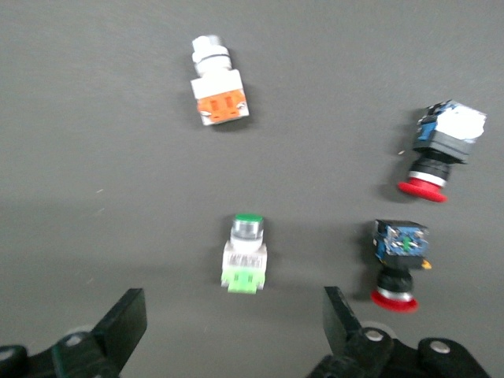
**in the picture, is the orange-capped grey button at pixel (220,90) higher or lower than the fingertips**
higher

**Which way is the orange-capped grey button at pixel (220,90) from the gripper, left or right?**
left

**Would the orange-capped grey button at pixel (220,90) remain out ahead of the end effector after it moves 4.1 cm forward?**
yep

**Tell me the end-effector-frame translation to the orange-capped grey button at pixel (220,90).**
1.6 cm to the left, 13.4 cm up and 8.0 cm forward

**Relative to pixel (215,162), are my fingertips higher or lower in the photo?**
lower

